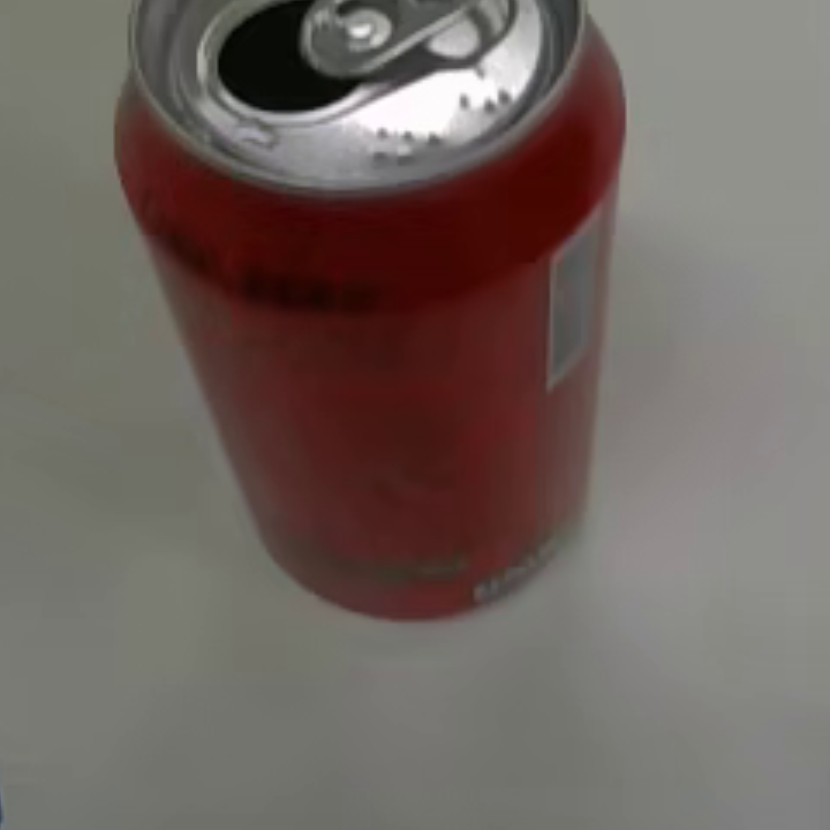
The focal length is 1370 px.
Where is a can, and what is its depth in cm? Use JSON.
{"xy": [378, 188], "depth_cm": 14.8}
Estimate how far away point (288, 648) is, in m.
0.25
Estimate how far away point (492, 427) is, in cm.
19.0
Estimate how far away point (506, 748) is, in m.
0.24
